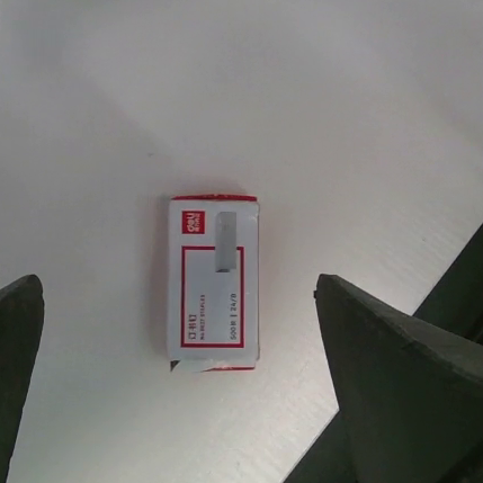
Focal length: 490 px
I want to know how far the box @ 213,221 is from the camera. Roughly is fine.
approx. 208 millimeters

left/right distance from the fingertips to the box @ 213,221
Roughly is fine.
right 14 millimeters

